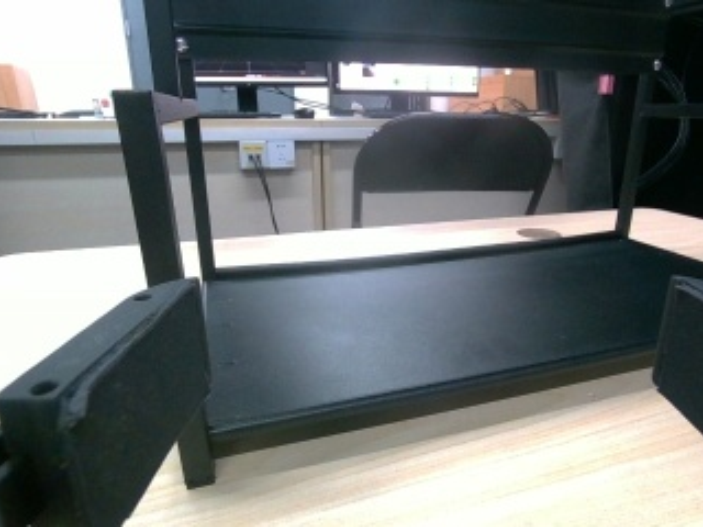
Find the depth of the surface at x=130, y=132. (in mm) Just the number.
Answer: 135
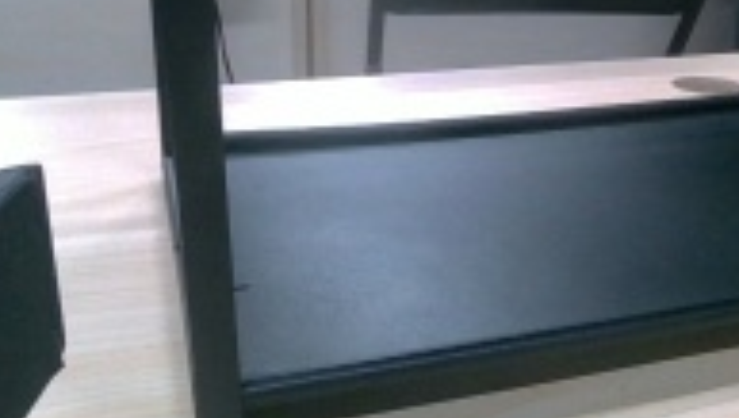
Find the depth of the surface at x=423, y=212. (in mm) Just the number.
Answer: 307
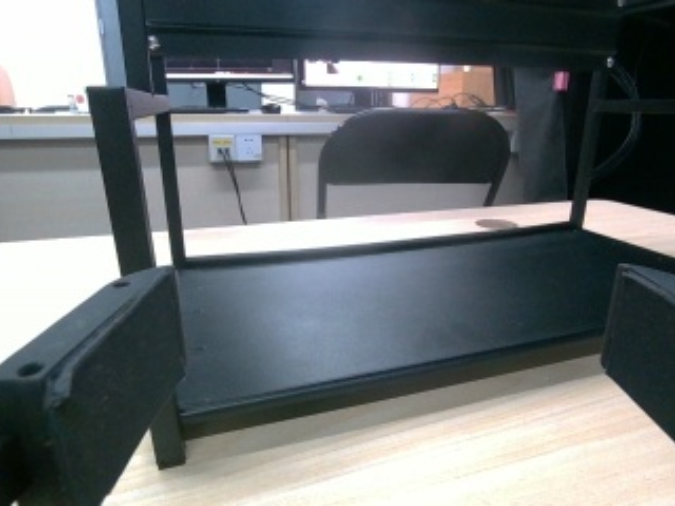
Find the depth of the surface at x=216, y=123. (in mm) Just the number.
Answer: 1491
